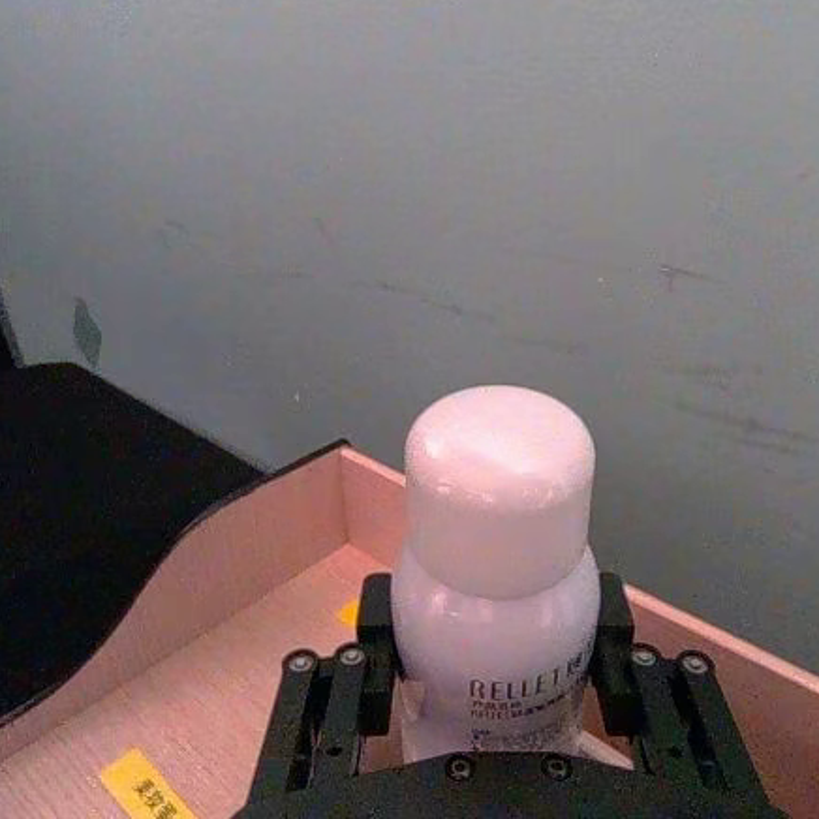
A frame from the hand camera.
Tell me the width of the lid in the real world. (Unit: cm)
3.1
Report the depth value at the lid. (Unit: cm)
12.2
Please compute the straight-line distance between the lid at (496, 457) and the bottle at (493, 579). (Unit: cm)
2.2
